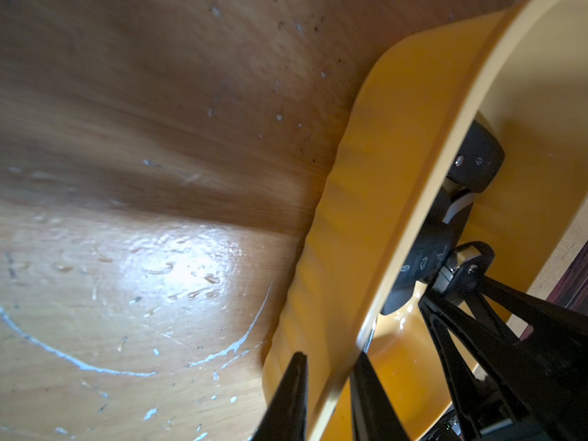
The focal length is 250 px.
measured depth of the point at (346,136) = 12 cm
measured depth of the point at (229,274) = 13 cm
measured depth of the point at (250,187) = 11 cm
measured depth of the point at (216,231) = 12 cm
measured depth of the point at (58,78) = 8 cm
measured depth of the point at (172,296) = 12 cm
